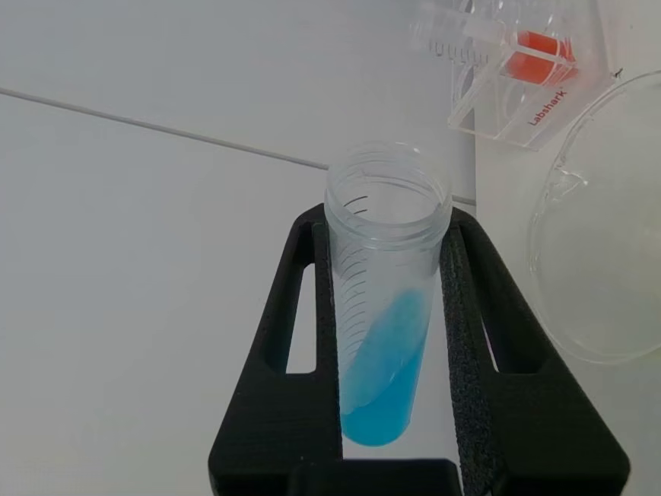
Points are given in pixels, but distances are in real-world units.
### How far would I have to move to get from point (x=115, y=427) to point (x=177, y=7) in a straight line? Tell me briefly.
The distance separating point (x=115, y=427) and point (x=177, y=7) is roughly 38.5cm.

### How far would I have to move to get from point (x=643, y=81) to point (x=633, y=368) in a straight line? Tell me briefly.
The distance separating point (x=643, y=81) and point (x=633, y=368) is roughly 16.2cm.

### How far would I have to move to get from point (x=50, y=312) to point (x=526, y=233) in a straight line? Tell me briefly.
The distance separating point (x=50, y=312) and point (x=526, y=233) is roughly 36.3cm.

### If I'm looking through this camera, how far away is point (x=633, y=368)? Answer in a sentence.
The distance from the camera to point (x=633, y=368) comes out to 25.9cm.

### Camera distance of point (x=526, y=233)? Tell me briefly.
The range from the camera to point (x=526, y=233) is 38.2cm.

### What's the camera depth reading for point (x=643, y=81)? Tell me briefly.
Point (x=643, y=81) has a depth from the camera of 27.5cm.

